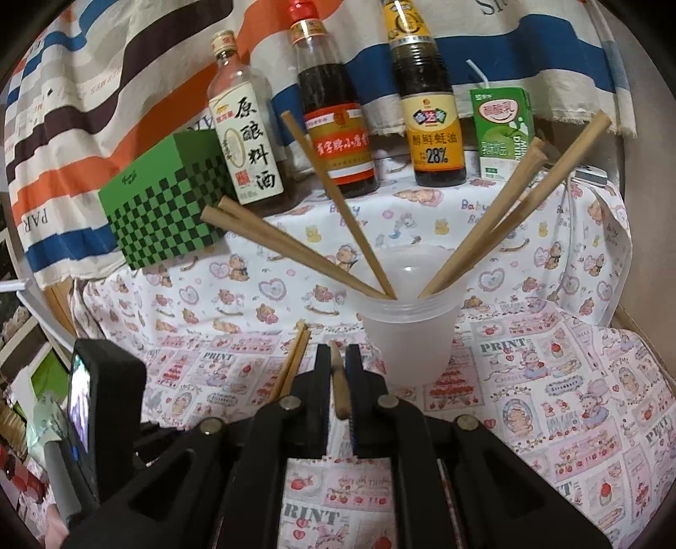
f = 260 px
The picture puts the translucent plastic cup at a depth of 0.179 meters.
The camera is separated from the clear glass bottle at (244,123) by 0.227 meters.
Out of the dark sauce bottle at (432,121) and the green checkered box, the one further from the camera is the green checkered box.
